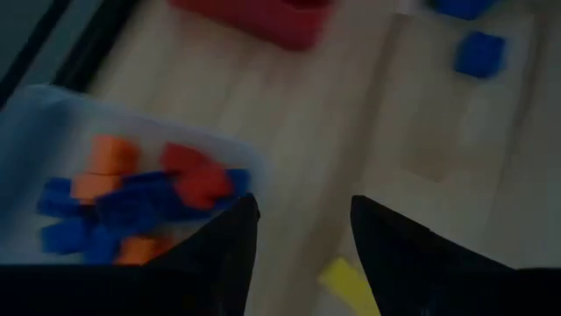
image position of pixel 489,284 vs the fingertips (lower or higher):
Lower.
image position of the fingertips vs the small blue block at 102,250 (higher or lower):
Higher.
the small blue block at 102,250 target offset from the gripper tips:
Left: 146 mm, down: 80 mm, forward: 78 mm.
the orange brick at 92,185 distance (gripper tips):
191 mm.
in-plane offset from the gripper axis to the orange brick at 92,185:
Left: 157 mm, down: 37 mm.
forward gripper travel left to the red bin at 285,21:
166 mm.
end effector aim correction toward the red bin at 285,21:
Left: 8 mm, up: 84 mm.
